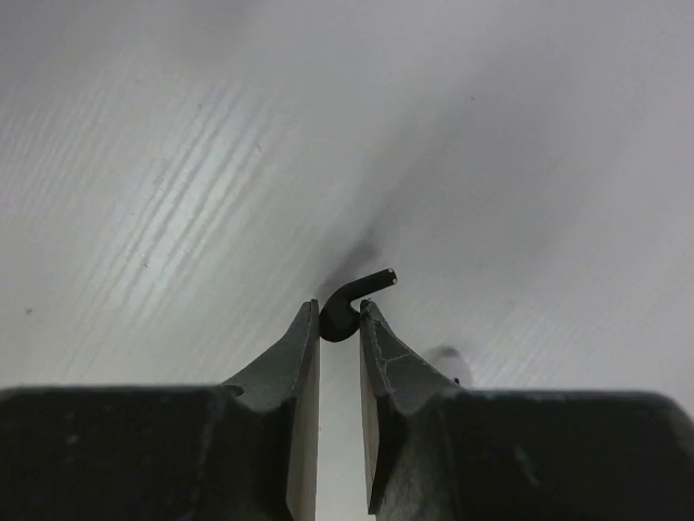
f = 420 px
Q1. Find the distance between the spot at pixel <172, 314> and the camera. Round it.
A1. 15 cm

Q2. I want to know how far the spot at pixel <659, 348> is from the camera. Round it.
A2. 17 cm

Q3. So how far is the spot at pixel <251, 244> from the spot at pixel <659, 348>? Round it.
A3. 17 cm

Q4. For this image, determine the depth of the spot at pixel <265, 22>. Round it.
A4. 13 cm

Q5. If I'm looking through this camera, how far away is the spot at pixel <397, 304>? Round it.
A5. 16 cm

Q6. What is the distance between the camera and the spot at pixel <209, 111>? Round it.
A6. 14 cm

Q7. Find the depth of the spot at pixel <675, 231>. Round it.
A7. 16 cm

